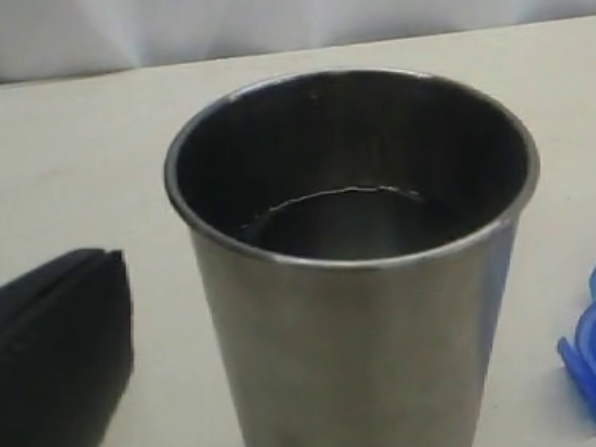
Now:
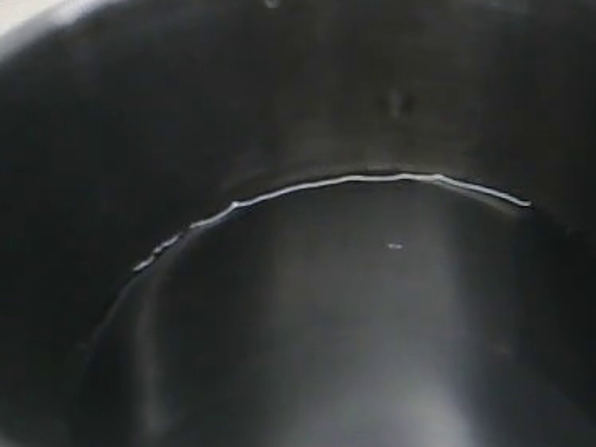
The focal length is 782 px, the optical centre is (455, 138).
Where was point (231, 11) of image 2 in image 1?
[293, 100]
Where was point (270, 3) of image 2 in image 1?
[313, 96]
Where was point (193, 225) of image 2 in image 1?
[269, 209]
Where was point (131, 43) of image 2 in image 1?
[247, 115]
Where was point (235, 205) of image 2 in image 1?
[289, 201]
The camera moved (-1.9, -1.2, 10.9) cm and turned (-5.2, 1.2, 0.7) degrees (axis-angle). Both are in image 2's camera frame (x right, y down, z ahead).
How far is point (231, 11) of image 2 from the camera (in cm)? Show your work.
Match in image 1: (293, 100)
Lens distortion: small
With the camera's turn undone = (293, 100) rotated by (5.2, -1.2, -0.7) degrees = (273, 30)
Disparity in x = 273 - 231 = 42 px
Pixels from centre = 273 - 455 = -182 px
Depth = (focal length * move right - pixels from centre * move ahead) / disparity = (782 * (-1.9) - (-182) * 10.9) / 42 = (-1485.8 - (-1983.8)) / 42 = 498 / 42 = 11.9 cm
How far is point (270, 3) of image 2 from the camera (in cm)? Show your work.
Match in image 1: (313, 96)
Lens distortion: small
With the camera's turn undone = (313, 96) rotated by (5.2, -1.2, -0.7) degrees = (294, 26)
Disparity in x = 294 - 270 = 24 px
Pixels from centre = 294 - 455 = -161 px
Depth = (focal length * move right - pixels from centre * move ahead) / disparity = (782 * (-1.9) - (-161) * 10.9) / 24 = (-1485.8 - (-1754.9)) / 24 = 269.1 / 24 = 11.2 cm
